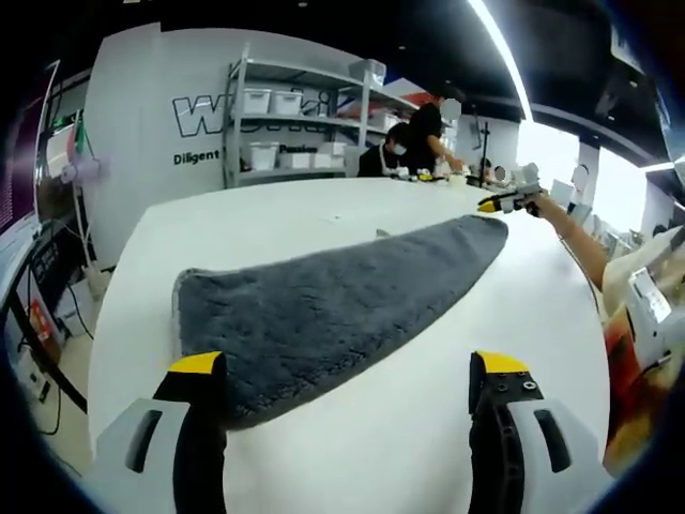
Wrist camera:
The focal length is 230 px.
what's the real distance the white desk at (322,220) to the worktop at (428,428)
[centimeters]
around 44.4 cm
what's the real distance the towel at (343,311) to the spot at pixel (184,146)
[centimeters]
around 256.5 cm
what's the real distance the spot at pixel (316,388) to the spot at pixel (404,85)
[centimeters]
around 492.4 cm
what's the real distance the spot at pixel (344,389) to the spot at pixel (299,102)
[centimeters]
around 236.2 cm
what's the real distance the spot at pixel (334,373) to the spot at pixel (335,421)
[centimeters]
around 3.7 cm
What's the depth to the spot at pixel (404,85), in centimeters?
around 343.2 cm
